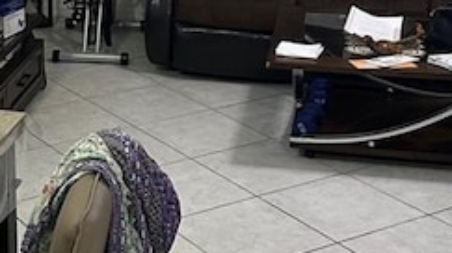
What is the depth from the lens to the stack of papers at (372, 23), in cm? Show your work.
Edges: (345, 20), (402, 32)
Real span across the line of sight ~ 24.7 cm
Span in pixels = sqrt((402 - 345)**2 + (32 - 20)**2) = 58 px
Focal length ~ 1070 px
Depth = focal length * real span / span in pixels = 1070 * 24.7 / 58 = 455.7 cm
